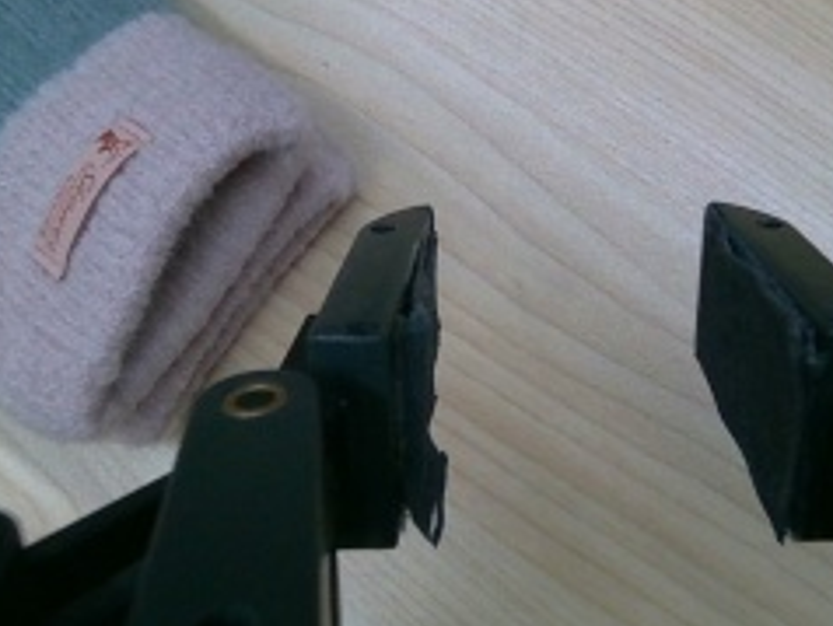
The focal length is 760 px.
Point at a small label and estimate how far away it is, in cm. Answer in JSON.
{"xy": [124, 138], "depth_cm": 14.4}
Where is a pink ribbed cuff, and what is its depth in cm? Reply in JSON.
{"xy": [89, 344], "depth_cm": 13.4}
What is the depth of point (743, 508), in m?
0.164
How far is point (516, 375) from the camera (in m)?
0.171
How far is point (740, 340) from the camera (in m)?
0.089
